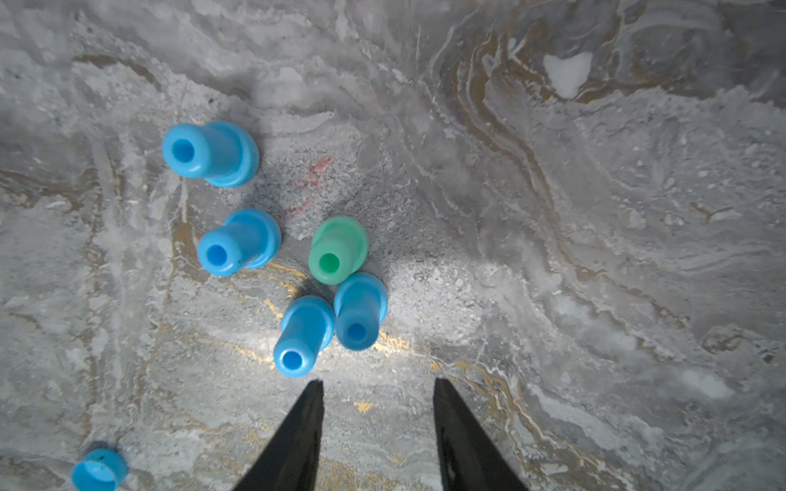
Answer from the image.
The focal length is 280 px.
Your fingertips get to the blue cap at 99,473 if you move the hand seventeen centimetres to the left, ten centimetres down and two centimetres forward.
